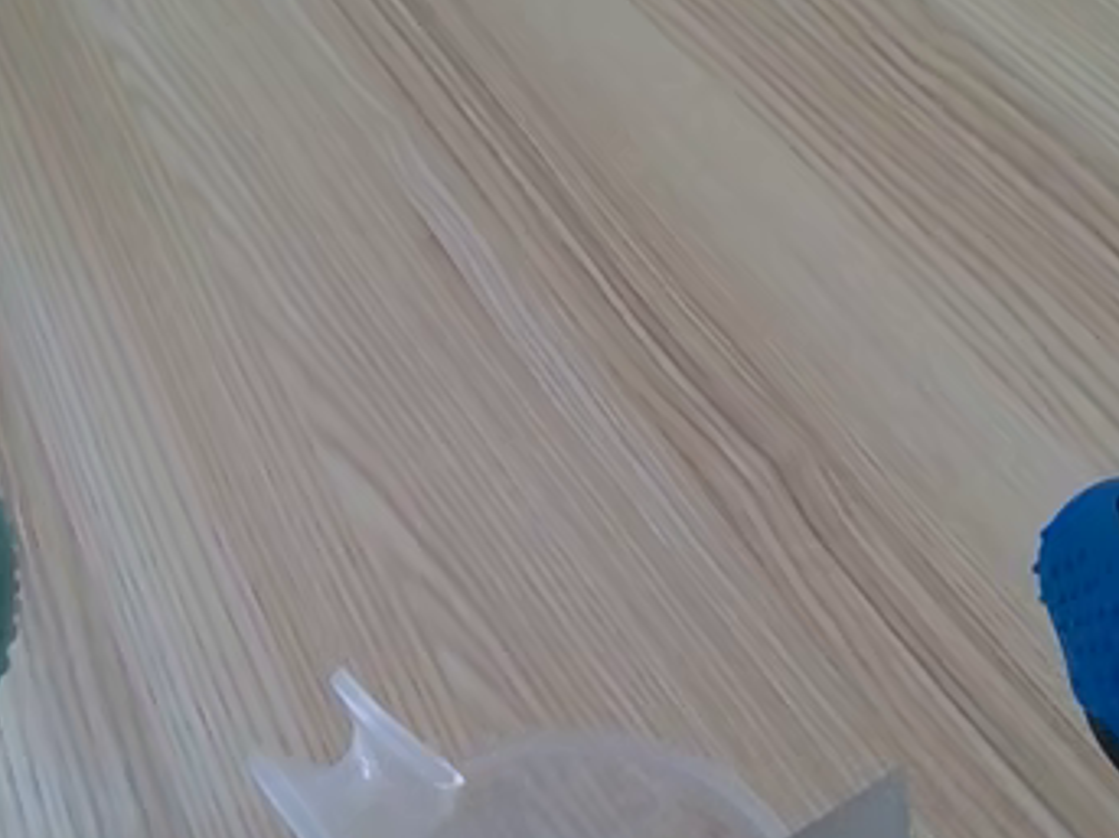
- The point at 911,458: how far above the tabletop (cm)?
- It's 0.0cm up.
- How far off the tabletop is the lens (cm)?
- It's 30.9cm up.
